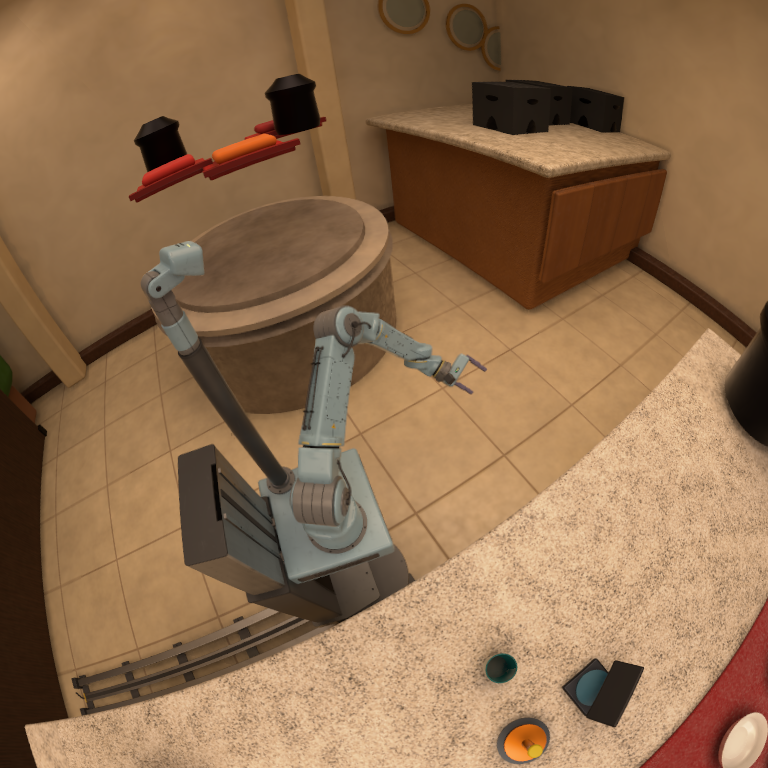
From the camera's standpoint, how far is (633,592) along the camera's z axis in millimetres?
710

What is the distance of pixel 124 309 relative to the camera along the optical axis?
3080 millimetres

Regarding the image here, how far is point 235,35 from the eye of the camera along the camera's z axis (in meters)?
1.981

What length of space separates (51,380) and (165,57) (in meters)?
3.253

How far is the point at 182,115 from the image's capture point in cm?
226.3

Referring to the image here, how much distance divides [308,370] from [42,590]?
2533 mm

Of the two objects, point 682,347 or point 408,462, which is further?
point 682,347

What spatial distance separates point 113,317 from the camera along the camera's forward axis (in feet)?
10.016

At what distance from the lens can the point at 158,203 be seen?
266.3 centimetres

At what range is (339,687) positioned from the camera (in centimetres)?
67.0

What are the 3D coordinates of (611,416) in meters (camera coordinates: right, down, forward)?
(1.446, 0.207, 2.083)

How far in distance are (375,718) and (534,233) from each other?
2.652 metres

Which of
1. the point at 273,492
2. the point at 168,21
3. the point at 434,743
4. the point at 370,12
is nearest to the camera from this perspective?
the point at 434,743

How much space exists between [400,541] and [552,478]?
35.31 inches

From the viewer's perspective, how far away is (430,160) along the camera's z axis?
2.808 m

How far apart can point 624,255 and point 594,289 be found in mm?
719

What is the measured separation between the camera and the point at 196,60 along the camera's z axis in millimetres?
1983

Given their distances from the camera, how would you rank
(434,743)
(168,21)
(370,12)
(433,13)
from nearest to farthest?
(434,743), (168,21), (370,12), (433,13)

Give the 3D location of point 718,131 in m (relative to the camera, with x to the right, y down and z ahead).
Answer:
(2.753, -2.078, 1.689)

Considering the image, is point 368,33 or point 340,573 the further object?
point 368,33

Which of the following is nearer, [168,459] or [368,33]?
[168,459]

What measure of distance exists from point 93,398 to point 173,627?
2261 millimetres

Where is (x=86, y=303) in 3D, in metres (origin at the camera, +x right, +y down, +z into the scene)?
(-2.886, -0.781, 2.787)
